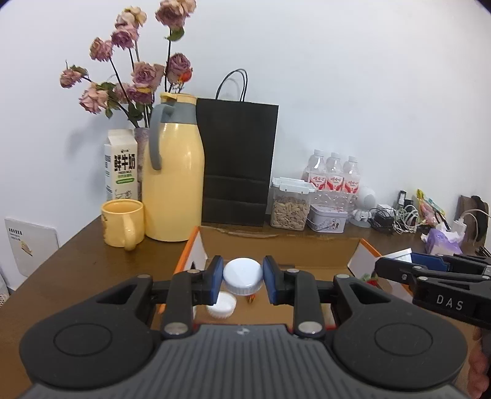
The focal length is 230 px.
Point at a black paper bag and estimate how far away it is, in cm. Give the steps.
Pixel: (237, 132)
Endpoints: (227, 223), (237, 101)
Size in the image = √((237 - 227)² + (223 - 101)²) = 122 px
Actual size ≈ 32.9 cm
Depth = focal length · actual size / size in the image = 230 · 32.9 / 122 = 62.0 cm
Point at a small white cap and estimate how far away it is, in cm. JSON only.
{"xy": [224, 308], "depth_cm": 28.9}
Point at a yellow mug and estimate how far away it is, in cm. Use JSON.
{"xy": [121, 216], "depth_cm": 39.9}
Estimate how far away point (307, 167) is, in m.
0.712
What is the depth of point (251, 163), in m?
0.591
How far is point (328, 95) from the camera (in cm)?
64.9
